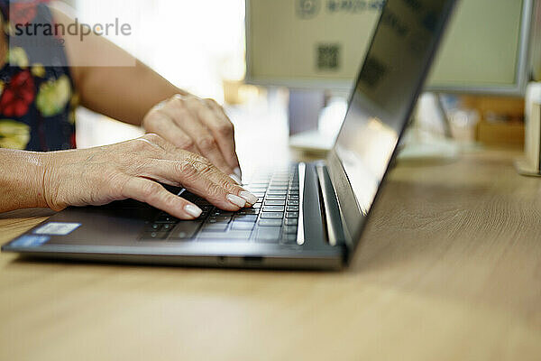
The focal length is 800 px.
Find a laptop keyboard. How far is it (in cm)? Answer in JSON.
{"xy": [242, 221], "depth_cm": 60.4}
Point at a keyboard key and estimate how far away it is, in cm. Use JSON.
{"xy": [225, 236], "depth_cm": 57.0}
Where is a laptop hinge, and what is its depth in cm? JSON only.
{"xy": [329, 208], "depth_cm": 63.4}
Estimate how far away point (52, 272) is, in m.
0.551
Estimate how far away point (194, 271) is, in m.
0.550
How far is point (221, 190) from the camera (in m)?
0.641
